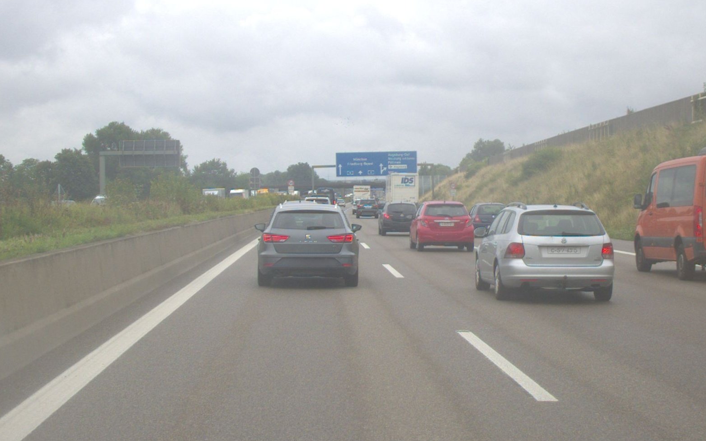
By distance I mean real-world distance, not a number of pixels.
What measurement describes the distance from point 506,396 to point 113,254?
8.87 m

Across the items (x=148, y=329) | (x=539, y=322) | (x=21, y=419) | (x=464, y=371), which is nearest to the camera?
(x=21, y=419)

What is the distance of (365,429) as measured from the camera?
33.8 feet

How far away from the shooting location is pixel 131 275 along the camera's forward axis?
2114 centimetres

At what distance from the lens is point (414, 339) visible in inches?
666

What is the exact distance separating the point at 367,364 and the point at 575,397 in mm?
2751

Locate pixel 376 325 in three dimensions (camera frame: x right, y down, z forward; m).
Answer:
(0.28, 1.25, 18.61)

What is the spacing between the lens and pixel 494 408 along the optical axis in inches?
448

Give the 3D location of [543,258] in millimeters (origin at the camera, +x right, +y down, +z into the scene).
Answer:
(2631, 517, 21489)

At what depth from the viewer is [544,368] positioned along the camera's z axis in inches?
554

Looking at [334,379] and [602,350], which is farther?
[602,350]

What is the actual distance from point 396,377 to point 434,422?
2762 millimetres

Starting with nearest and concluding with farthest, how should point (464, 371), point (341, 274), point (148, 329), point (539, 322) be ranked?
1. point (464, 371)
2. point (148, 329)
3. point (539, 322)
4. point (341, 274)

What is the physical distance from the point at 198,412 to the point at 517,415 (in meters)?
2.26

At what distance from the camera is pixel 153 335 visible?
55.7 feet

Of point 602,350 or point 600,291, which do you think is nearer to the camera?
point 602,350

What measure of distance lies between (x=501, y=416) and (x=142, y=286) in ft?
38.0

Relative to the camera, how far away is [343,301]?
74.6 feet

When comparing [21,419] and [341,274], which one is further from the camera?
[341,274]

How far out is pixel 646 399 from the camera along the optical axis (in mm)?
12120

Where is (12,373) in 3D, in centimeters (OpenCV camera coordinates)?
(-276, 123, 1250)

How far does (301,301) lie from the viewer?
22.7m

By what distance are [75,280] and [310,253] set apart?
332 inches
